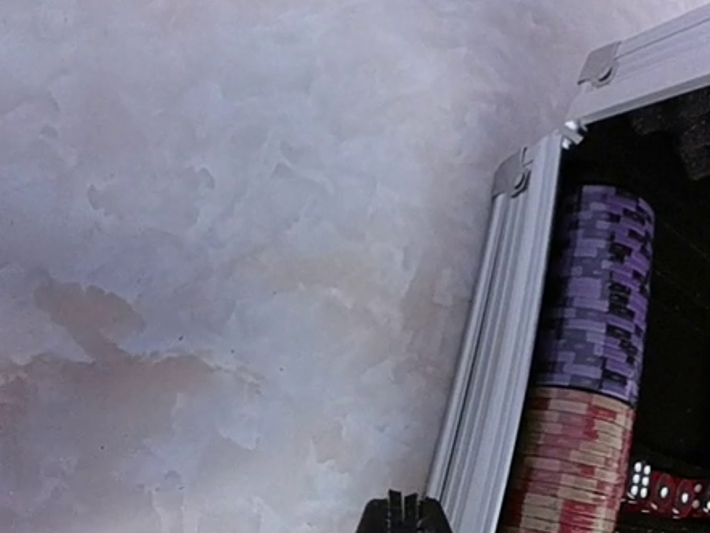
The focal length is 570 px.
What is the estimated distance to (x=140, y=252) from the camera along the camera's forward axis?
144 millimetres

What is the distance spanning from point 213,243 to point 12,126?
0.067 m

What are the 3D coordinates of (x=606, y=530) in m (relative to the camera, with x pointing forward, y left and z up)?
(0.136, -0.068, -0.074)

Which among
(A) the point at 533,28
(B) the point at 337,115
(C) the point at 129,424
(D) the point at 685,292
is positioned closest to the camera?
(C) the point at 129,424

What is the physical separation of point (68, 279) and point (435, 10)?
17.2 cm

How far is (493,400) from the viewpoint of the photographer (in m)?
0.153

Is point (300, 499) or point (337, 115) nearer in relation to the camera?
point (300, 499)

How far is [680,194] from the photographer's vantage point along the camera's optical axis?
18.7 cm

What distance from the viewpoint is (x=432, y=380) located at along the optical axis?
0.174 meters

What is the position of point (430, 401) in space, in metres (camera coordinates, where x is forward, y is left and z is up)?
(0.172, -0.023, -0.042)

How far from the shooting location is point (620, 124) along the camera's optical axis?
0.176 m

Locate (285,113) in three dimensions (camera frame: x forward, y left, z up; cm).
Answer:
(17.4, 2.2, 4.8)

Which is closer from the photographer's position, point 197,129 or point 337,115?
point 197,129

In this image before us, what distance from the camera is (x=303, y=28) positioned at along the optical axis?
185 millimetres

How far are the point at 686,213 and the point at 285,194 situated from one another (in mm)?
148

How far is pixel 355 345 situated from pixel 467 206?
0.067 m

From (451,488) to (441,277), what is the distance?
6.8 centimetres

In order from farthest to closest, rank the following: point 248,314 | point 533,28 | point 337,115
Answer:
point 533,28, point 337,115, point 248,314

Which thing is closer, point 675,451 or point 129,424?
point 129,424

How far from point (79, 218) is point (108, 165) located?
1.7 cm

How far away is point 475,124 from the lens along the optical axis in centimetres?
20.9

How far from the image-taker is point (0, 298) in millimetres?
125

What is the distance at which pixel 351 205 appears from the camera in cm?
17.6
